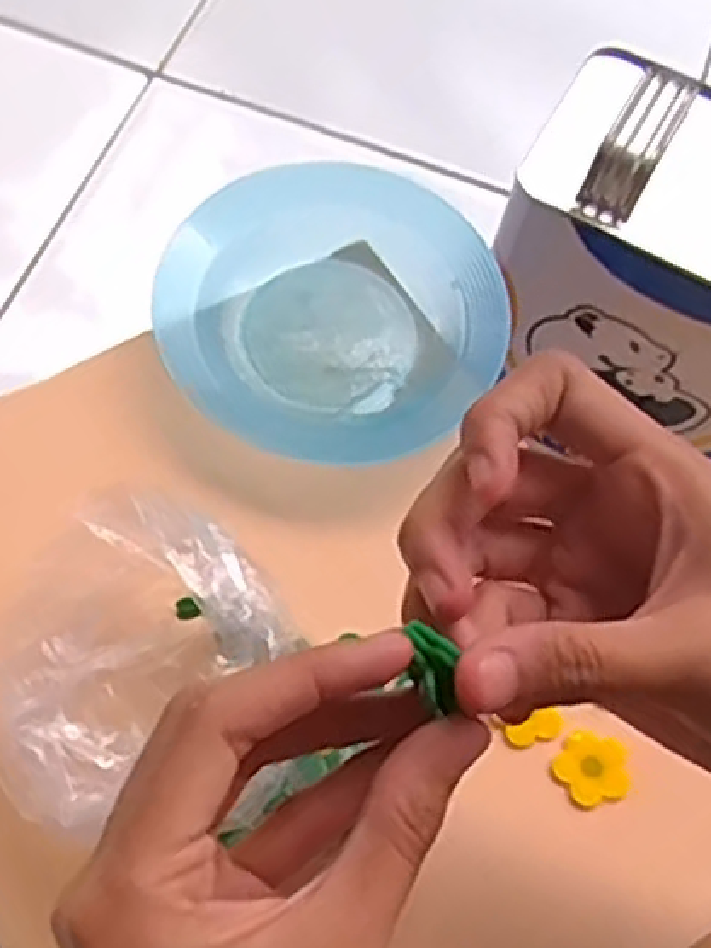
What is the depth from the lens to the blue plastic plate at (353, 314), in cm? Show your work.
Edges: (151, 314), (510, 314)
True size across the view ~ 13.6 cm
Size in pixels = 510 - 151 = 359 px
Focal length ~ 1000 px
Distance = focal length * true size / size in pixels = 1000 * 13.6 / 359 = 37.9 cm
